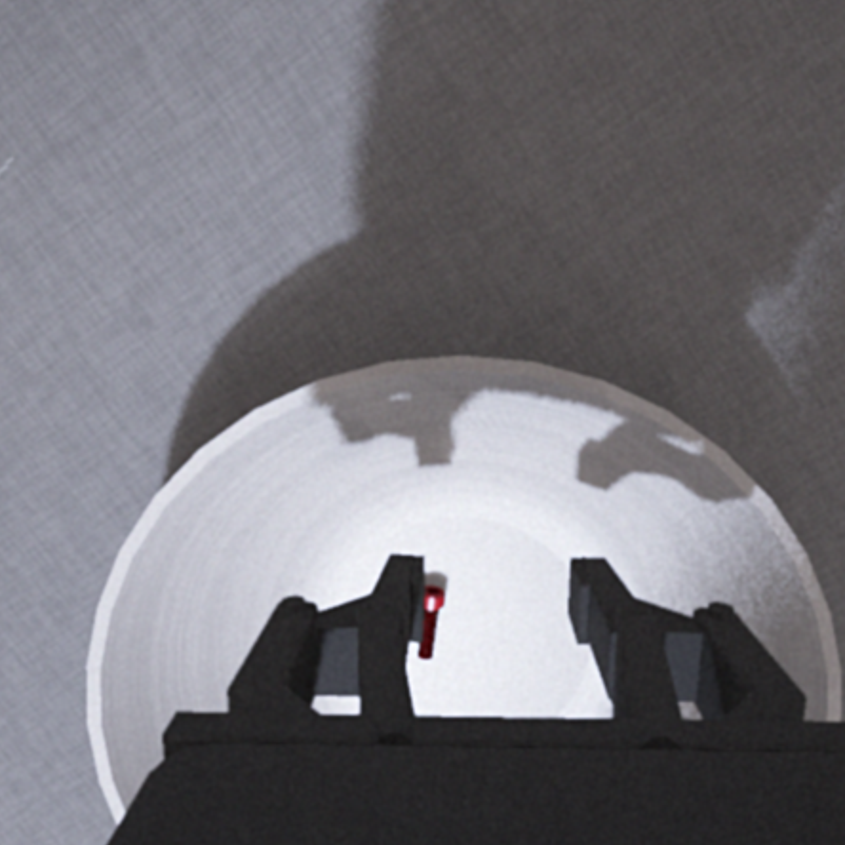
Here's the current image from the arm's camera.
Side of the bolt with respect to the end effector: left or right?
=> To grasp the bolt, the jaws have to slide left.
What's the distance from my viewpoint to the bolt? Use millimetres.
=> Measured from the camera, the bolt is 202 mm away.
For the fingertips to meet the spot at x=703, y=387, what sideways, vertical and forward/back shift is required? Use millimetres.
=> Getting the fingertips onto the spot at x=703, y=387 requires moving 57 mm right, 36 mm up and 44 mm forward.
In the tool frame, what's the up-or-down component of the offset to the bolt from the tool axis? Use millimetres.
=> According to the wrist camera, the bolt sits relative to the claw's center line at 25 mm down.
